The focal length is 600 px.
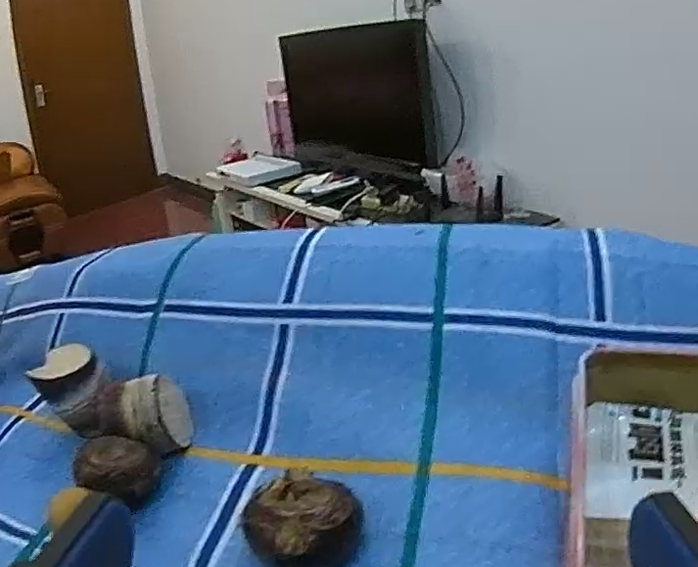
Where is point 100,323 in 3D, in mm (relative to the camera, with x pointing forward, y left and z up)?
(338, 149, -22)

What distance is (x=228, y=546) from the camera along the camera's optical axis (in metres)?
0.214

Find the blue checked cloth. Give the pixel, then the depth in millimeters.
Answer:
[444,334], 283 millimeters

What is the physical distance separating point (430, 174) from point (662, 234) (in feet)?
2.076

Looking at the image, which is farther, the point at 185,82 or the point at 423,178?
the point at 185,82

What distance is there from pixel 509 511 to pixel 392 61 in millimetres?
1665

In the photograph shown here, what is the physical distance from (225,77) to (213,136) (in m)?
0.452

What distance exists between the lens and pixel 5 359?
1.200 ft

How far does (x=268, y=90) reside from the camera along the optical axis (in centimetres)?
243.9

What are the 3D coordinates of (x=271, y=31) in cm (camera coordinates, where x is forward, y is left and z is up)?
(249.2, 34.9, 112.0)

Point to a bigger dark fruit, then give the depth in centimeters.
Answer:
(303, 524), 19.2 centimeters

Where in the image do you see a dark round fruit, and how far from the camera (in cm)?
[117,467], 23.2 cm

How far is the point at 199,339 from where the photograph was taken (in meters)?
0.314

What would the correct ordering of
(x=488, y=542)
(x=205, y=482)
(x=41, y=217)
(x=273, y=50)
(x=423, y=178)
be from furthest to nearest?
1. (x=41, y=217)
2. (x=273, y=50)
3. (x=423, y=178)
4. (x=205, y=482)
5. (x=488, y=542)

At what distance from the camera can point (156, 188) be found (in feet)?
14.288

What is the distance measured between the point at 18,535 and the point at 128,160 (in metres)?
4.380

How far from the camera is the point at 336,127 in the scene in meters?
2.046

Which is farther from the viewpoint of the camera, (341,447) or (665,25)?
(665,25)

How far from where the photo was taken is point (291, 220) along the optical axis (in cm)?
206.0

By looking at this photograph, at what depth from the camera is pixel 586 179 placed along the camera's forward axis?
1423 mm
